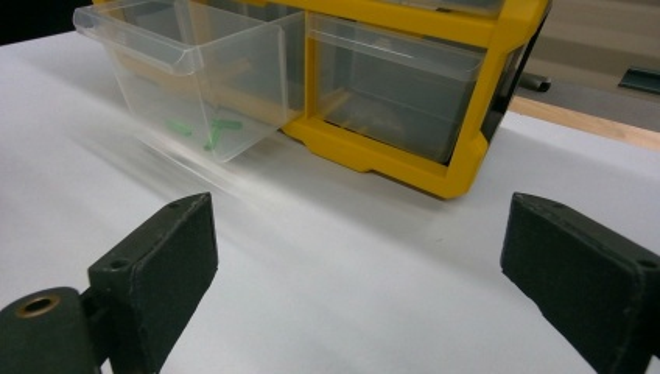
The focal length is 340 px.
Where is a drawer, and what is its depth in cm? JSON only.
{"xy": [193, 70], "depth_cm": 17.7}
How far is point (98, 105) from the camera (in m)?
0.33
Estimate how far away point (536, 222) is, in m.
0.08
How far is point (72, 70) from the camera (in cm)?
39.4
